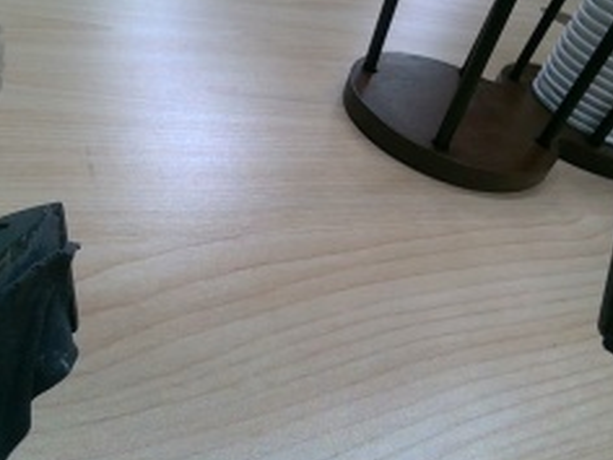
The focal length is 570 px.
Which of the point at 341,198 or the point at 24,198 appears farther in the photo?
the point at 341,198

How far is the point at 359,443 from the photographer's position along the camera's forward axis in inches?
5.57

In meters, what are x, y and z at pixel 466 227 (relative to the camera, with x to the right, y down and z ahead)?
(0.063, -0.001, 0.225)

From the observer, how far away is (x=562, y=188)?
0.274m

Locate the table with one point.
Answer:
[159, 74]

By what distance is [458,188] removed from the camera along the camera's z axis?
9.70 inches

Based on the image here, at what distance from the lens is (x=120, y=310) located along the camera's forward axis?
5.90 inches

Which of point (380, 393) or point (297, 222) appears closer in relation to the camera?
point (380, 393)

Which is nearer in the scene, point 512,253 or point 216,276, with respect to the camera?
point 216,276

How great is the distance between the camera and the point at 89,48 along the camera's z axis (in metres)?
0.247

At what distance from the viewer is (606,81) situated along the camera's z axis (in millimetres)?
283

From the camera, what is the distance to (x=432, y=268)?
0.657 feet

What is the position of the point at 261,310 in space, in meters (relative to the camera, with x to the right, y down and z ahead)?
(-0.013, 0.023, 0.164)

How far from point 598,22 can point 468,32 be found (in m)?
0.143

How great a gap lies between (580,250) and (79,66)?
223mm

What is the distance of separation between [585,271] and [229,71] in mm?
178

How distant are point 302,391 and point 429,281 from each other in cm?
6.8

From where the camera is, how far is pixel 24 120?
0.197 meters
